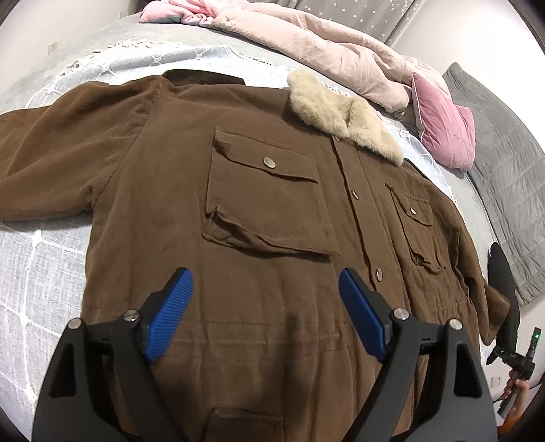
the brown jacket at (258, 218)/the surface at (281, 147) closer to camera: The brown jacket at (258, 218).
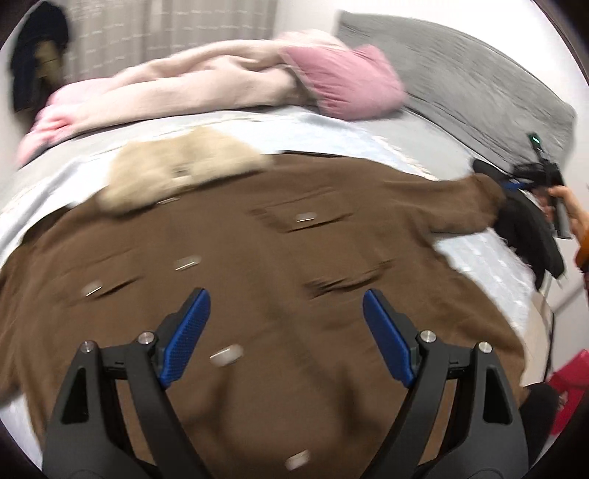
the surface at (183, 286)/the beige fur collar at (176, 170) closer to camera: The surface at (183, 286).
